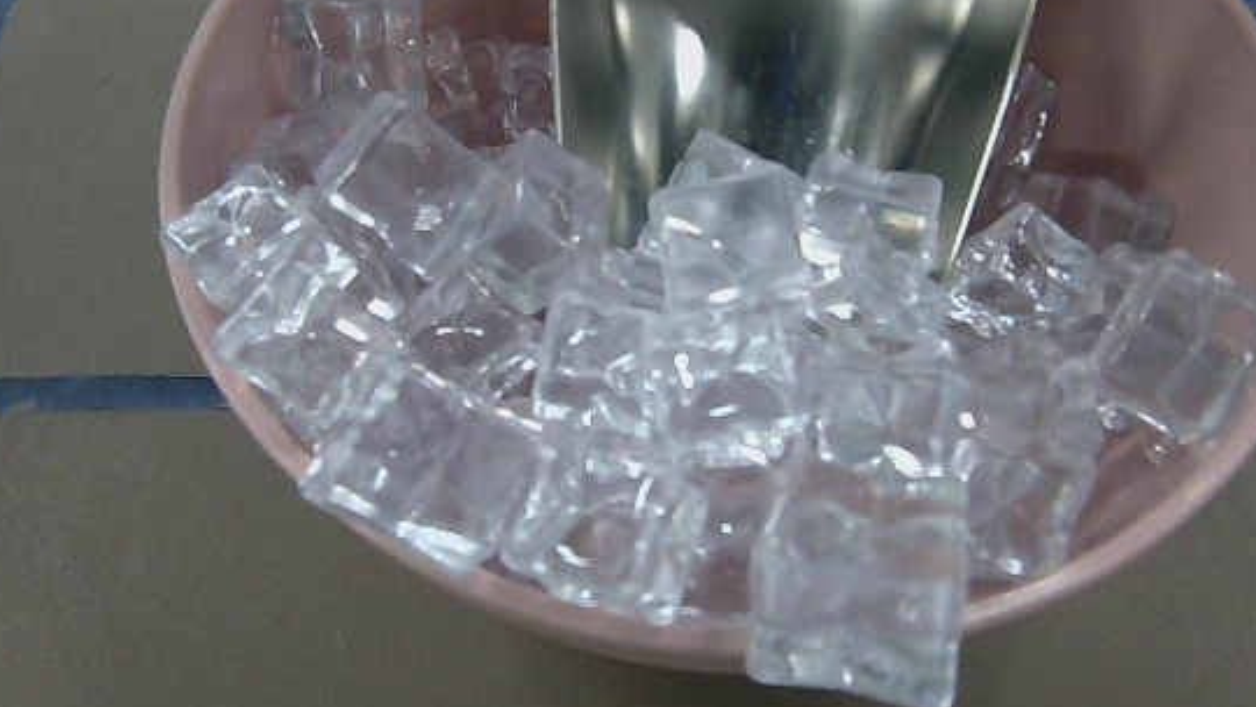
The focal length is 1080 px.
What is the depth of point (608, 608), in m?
0.157
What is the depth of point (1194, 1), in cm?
21.0
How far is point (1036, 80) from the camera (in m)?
0.245
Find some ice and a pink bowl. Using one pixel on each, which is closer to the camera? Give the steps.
Ice: pixel (1180, 354), depth ≈ 18.7 cm
Pink bowl: pixel (1180, 105), depth ≈ 21.7 cm
Depths: 18.7 < 21.7
Closer: ice
